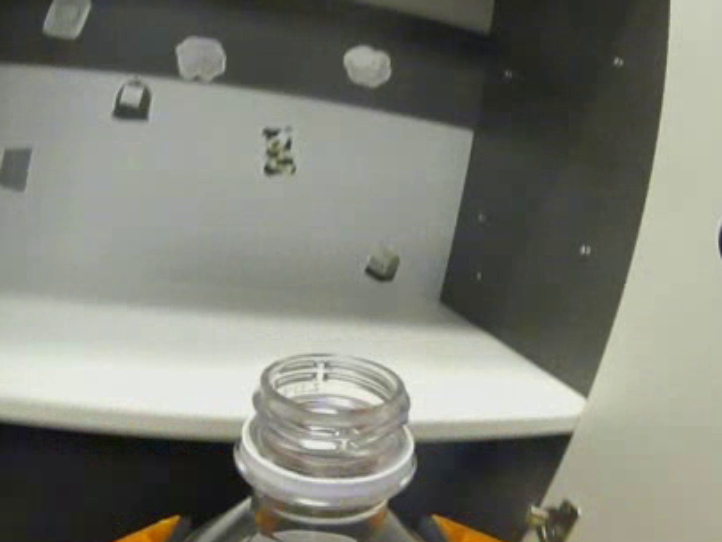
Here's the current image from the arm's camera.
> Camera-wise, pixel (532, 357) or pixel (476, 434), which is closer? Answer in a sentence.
The nearer to the camera, of pixel (532, 357) and pixel (476, 434), is pixel (476, 434).
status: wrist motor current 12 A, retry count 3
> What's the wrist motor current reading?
The wrist motor current is 12 A.
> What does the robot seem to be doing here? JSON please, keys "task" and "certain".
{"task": "holding a clear bottle in front of a shelf, possibly to place it there or having just picked it up", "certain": false}
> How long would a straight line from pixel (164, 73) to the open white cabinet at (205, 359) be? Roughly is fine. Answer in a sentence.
Measured point to point, pixel (164, 73) and the open white cabinet at (205, 359) are 30 centimetres apart.
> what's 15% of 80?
It's 12.
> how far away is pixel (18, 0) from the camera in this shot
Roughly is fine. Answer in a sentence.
In this image, the depth of pixel (18, 0) is roughly 39 centimetres.
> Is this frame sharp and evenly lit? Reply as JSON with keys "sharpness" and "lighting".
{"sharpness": "somewhat soft", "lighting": "uneven, bright on the white surface and dark in other areas"}
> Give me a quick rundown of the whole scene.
A clear, uncapped bottle neck is in the foreground with orange gripper tips on either side. Behind it is what looks like a cabinet or shelf interior with a white ledge, grey and dark panels, and several small patches or pieces on the back surface. A pale panel stands on the right.
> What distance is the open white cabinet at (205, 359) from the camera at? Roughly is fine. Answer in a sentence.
The depth of the open white cabinet at (205, 359) is 33 centimetres.
